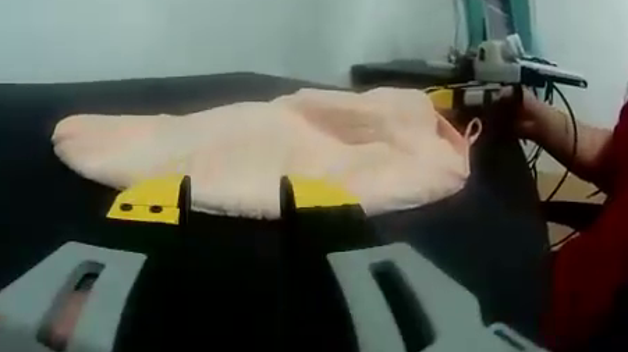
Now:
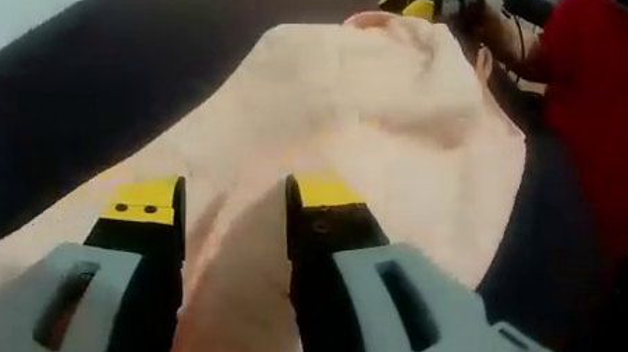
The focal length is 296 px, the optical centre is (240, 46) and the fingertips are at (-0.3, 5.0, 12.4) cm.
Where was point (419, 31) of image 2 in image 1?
[400, 92]
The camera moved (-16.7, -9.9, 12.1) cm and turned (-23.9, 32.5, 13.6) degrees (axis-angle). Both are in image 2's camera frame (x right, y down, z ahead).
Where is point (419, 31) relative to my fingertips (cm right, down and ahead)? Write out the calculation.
Same point in image 1: (400, 92)
Lens distortion: significant, but it mostly cancels in the depth
Without the rotation = (400, 92) rotated by (23.9, -32.5, -13.6) degrees = (211, -51)
Shift in x = 211 − 419 = -208 px
Pixels from centre = 211 − 240 = -29 px
Depth = (focal length × move right − pixels from centre × move ahead) ÷ shift = (296 × (-16.7) − (-29) × 12.1) ÷ (-208) = (-4943.2 − (-350.9)) ÷ (-208) = -4592.3 ÷ (-208) = 22.1 cm
Right of the camera ≈ 15.5 cm
Down from the camera ≈ -1.3 cm
Offset = (right, down, depth) − fingertips = (15.5, -1.3, 22.1) − (-0.3, 5.0, 12.4) = (15.8, -6.3, 9.7) cm
Between the fingers? no
